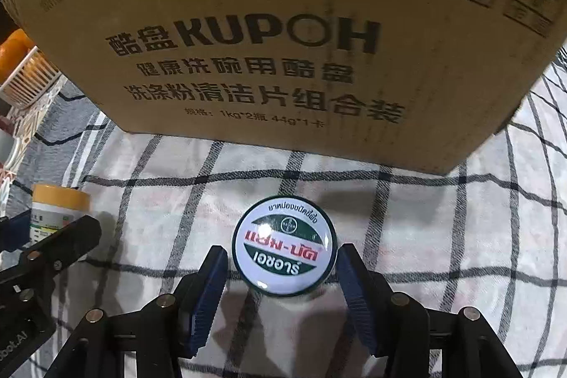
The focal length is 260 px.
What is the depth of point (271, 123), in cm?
12.0
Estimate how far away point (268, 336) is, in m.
0.112
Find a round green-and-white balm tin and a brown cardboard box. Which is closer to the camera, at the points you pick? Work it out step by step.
Round green-and-white balm tin: pixel (285, 240), depth ≈ 11.1 cm
Brown cardboard box: pixel (386, 30), depth ≈ 5.5 cm
Compare the depths: 5.5 < 11.1
Answer: brown cardboard box
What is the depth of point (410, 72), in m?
0.067
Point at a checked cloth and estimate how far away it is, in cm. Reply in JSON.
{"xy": [266, 364], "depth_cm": 10.6}
